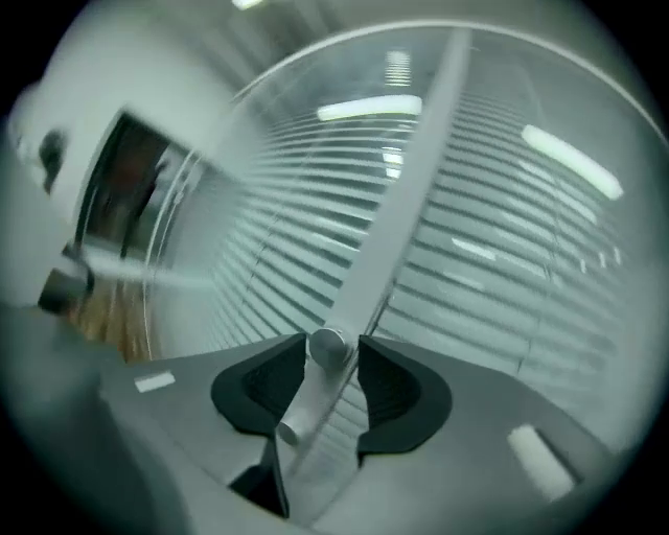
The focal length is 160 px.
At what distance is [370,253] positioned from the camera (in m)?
0.130

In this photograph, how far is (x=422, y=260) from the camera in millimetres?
126

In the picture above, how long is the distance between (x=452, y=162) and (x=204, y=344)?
1.710 feet

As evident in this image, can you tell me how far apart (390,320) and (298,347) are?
0.082 metres

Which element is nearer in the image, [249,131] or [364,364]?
[364,364]

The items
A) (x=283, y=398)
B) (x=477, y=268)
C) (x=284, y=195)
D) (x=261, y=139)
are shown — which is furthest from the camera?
(x=261, y=139)

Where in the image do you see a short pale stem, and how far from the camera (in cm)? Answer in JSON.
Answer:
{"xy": [298, 409], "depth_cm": 13.0}

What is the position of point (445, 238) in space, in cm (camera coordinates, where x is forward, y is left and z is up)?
(12.1, -9.7, 2.2)

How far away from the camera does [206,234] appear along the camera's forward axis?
1.165 feet

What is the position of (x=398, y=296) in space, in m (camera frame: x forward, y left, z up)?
(0.130, -0.055, -0.028)

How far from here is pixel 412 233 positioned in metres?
0.121

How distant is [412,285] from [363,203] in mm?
102

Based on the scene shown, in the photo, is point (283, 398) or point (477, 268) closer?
point (283, 398)

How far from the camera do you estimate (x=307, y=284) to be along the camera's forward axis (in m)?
0.180

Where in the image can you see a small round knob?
(326,348)

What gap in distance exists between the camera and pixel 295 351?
84mm

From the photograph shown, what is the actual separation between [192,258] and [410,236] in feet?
1.809

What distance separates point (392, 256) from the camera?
12.1 cm

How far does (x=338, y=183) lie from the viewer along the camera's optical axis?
0.190 metres
